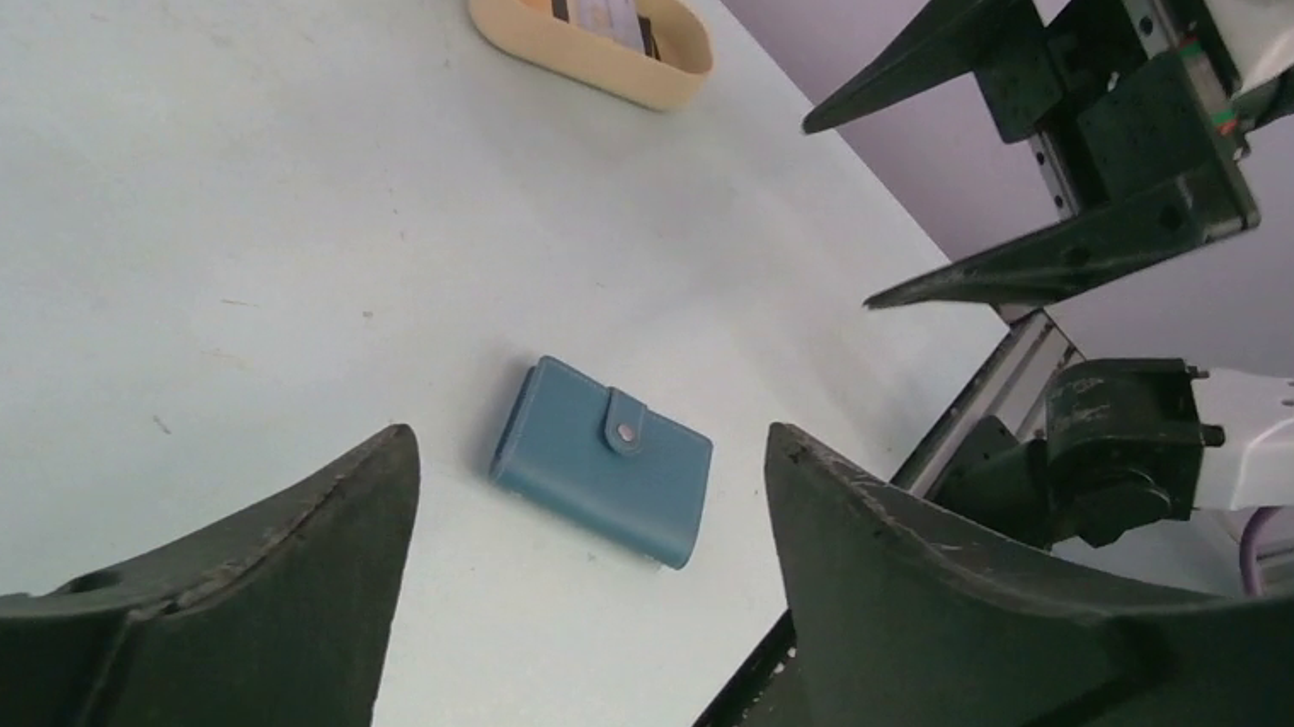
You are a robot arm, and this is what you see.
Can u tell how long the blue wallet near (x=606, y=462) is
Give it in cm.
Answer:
10.6 centimeters
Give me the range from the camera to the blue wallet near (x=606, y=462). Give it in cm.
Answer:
35.4 centimeters
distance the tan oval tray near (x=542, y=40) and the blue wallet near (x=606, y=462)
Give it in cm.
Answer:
30.9 centimeters
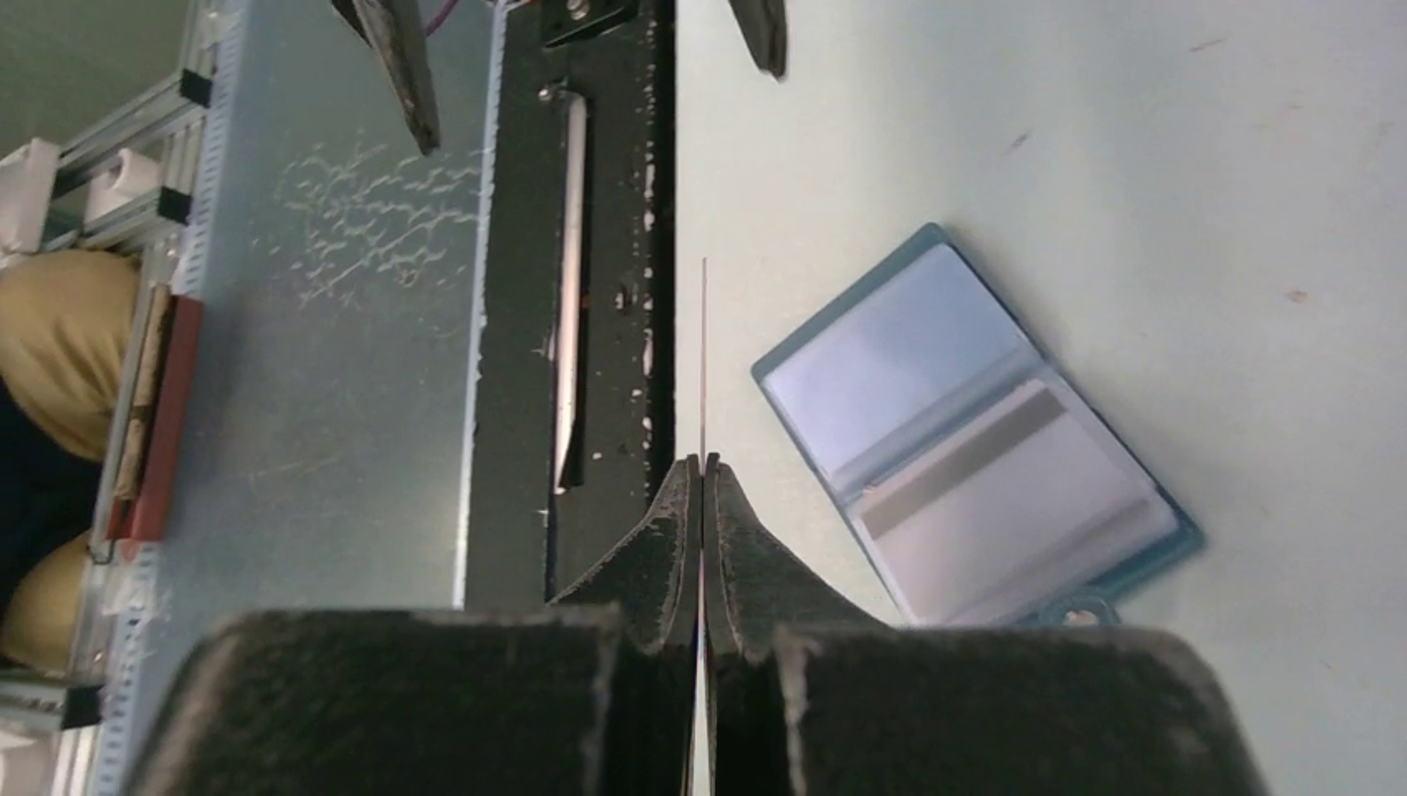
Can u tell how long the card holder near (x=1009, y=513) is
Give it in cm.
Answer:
14.6 centimeters
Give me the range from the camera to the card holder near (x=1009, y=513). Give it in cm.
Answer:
25.4 centimeters
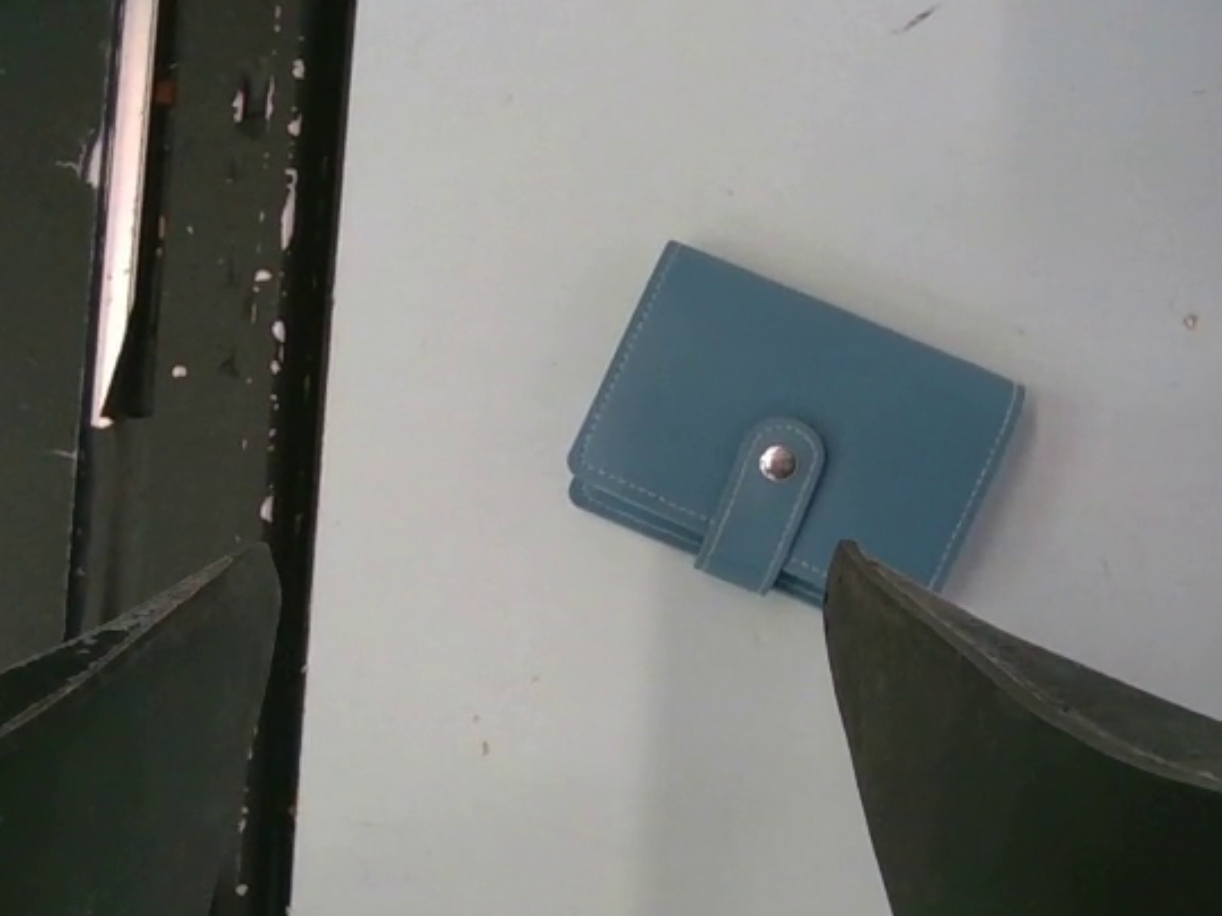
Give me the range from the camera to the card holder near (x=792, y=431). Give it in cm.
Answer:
25.5 centimeters
